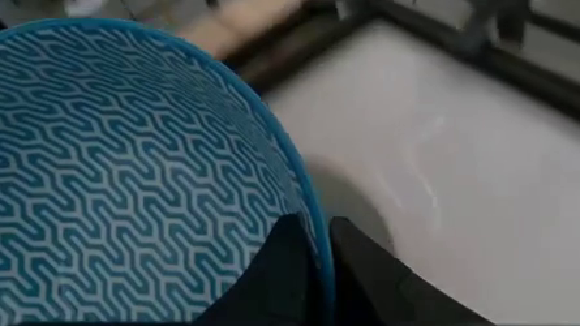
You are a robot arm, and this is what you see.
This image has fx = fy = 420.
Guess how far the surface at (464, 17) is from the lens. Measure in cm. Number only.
35.7

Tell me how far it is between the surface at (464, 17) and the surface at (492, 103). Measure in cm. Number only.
8.7

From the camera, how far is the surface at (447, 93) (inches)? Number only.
13.0

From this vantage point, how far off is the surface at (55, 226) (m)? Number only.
0.131

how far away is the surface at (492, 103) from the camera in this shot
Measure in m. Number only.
0.316

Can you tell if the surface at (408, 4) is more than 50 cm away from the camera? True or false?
False

